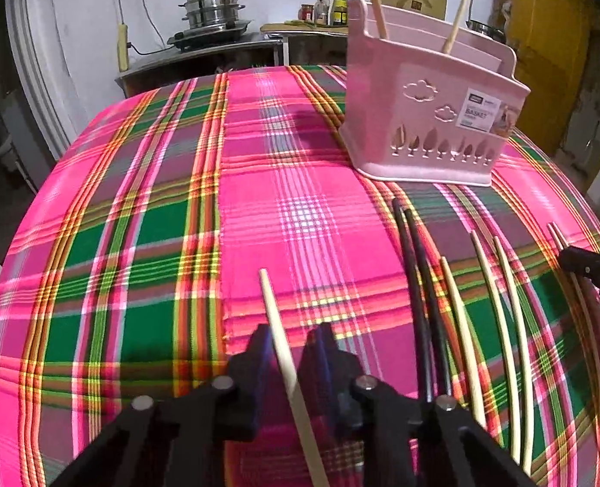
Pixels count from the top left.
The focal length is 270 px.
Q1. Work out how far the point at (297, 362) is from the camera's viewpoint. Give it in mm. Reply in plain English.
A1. From the look of it, the point at (297, 362) is 115 millimetres from the camera.

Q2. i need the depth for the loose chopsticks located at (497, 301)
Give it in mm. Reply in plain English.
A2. From where the picture was taken, the loose chopsticks located at (497, 301) are about 130 millimetres away.

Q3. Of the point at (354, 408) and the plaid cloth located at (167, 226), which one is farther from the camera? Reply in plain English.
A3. Of the pair the plaid cloth located at (167, 226) and the point at (354, 408), the one farther out is the plaid cloth located at (167, 226).

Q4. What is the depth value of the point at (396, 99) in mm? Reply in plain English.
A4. In this image, the depth of the point at (396, 99) is roughly 150 millimetres.

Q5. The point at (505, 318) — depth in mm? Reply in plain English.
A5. From the lens, the point at (505, 318) is about 125 millimetres away.

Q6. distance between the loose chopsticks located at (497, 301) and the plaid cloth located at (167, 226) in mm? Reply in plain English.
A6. The estimated distance from the plaid cloth located at (167, 226) to the loose chopsticks located at (497, 301) is 223 millimetres.

